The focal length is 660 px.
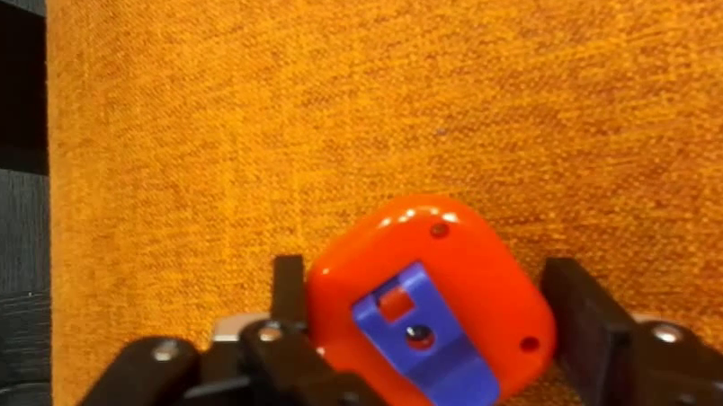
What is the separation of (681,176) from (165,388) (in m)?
0.123

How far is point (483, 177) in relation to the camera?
0.584 feet

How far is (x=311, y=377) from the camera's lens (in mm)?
103

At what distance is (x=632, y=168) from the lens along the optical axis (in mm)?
162

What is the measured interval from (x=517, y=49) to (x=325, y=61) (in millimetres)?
58

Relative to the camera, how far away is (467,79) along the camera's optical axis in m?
0.182

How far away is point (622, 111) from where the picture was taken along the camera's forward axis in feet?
0.539

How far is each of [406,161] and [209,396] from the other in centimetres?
9.7

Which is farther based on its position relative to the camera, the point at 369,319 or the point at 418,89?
the point at 418,89

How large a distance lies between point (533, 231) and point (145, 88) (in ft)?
0.484

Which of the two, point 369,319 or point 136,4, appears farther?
point 136,4

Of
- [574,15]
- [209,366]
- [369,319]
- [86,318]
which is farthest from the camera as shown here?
[86,318]

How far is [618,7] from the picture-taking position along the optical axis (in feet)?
0.548

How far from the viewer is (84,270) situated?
0.798ft

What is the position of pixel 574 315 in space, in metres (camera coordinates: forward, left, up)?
(0.152, -0.047, -0.025)

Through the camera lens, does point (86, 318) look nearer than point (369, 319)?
No

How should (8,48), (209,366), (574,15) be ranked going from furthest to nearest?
(8,48) → (574,15) → (209,366)

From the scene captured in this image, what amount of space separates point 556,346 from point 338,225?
0.225 ft

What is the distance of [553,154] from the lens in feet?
0.560

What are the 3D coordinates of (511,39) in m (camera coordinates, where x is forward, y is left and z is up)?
(0.178, -0.039, 0.043)

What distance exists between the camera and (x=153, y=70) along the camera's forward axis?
0.235 metres

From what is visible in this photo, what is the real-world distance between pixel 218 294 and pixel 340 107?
0.072 metres

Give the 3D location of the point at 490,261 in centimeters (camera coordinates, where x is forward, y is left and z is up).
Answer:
(14.7, -2.8, -1.3)
